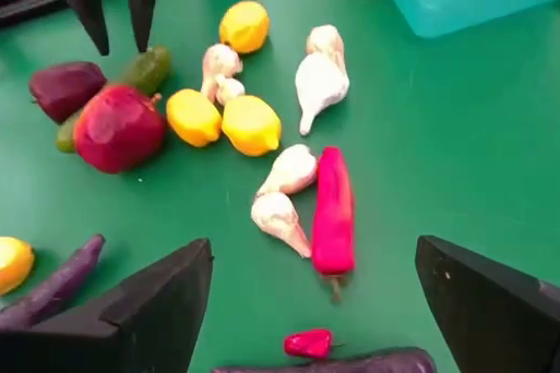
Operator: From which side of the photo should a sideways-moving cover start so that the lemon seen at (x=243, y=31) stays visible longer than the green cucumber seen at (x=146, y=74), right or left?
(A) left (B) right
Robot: (A)
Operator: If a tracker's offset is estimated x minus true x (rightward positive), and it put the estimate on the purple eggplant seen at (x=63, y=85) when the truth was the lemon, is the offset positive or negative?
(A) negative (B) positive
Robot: (A)
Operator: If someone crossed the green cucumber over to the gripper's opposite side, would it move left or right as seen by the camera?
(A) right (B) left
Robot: (A)
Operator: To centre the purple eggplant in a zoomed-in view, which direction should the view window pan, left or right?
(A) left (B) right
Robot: (A)
